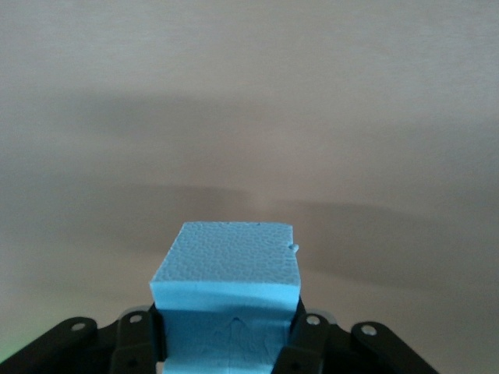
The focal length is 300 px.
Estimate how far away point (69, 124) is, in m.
0.25
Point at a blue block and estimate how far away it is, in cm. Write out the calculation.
Position in the image: (226, 282)
Opposite edges: (153, 298), (298, 298)
Span in the image = 298 - 153 = 145 px
True span ~ 5.5 cm
Depth = focal length * true span / span in the image = 300 * 5.5 / 145 = 11.4 cm
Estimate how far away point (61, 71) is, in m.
0.24
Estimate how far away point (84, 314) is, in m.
0.33
